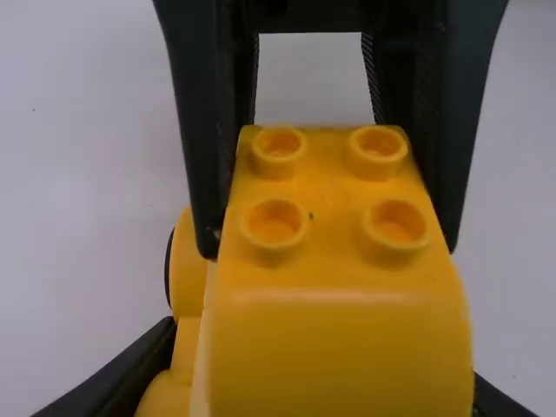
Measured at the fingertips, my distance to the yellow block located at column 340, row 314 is 2 in.
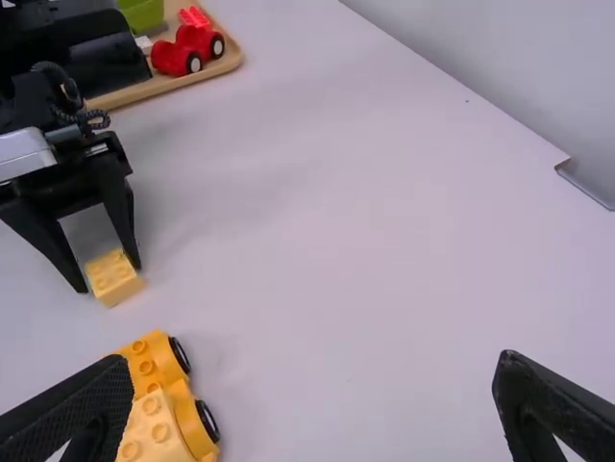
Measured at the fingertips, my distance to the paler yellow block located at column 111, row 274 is 9 in.
